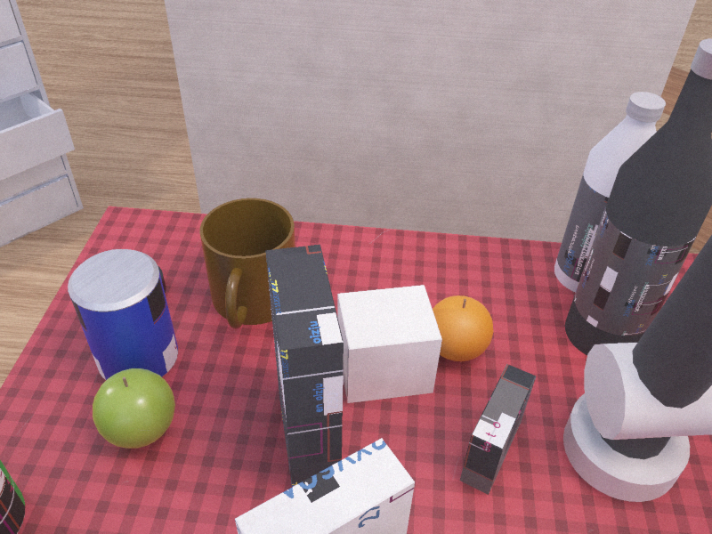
Q1. So how far away from us is the can near <124, 312> in this picture (centimetres)? Just the number.
A1. 54.5

Q2. Range to the box near <388, 343> (centimetres)? Just the number.
A2. 55.9

Q3. How big is the depth gap between the mug near <249, 273> and the bottle near <649, 222> (centimetres)? Just the number.
A3. 9.0

Q4. What depth would a depth sensor at the camera report for the spot at <338, 27> (centimetres)? Just the number.
A4. 95.9

Q5. Estimate how far from the lens the spot at <99, 147> is. In centimetres, please. Just the number.
A5. 237.9

